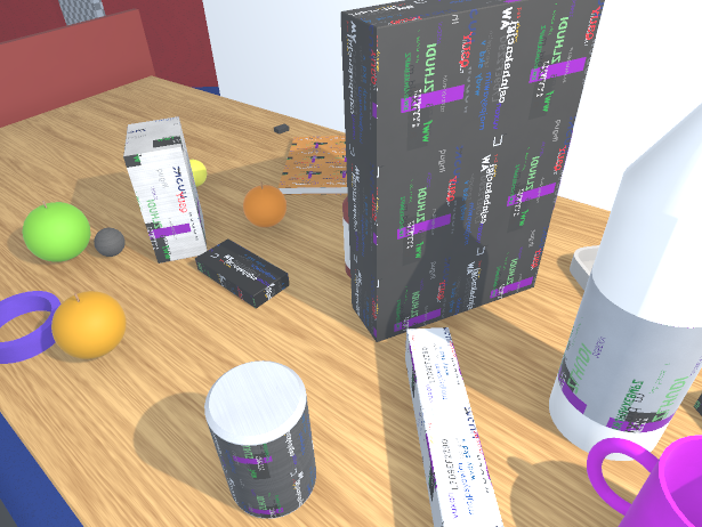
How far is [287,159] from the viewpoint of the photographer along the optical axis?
87.8 cm

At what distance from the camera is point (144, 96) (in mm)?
1202

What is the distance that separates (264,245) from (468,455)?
0.405 metres

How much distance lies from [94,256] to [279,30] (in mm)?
817

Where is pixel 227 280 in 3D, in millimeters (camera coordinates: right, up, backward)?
(-149, -20, -616)

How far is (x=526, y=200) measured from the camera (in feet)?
1.732

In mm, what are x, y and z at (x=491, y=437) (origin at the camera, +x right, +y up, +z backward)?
(123, -153, -464)

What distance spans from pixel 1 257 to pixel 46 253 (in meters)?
0.111

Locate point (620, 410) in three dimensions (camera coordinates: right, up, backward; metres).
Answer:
(0.204, -0.112, -0.409)

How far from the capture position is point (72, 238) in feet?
2.152

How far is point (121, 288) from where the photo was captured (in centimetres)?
64.0

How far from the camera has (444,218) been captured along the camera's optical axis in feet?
1.619

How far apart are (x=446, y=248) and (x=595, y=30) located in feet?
0.722

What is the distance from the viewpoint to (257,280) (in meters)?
0.611

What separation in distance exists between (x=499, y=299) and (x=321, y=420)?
0.836 ft

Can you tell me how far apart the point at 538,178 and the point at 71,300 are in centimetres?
48.8

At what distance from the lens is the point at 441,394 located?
1.466ft

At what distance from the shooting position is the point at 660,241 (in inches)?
12.80
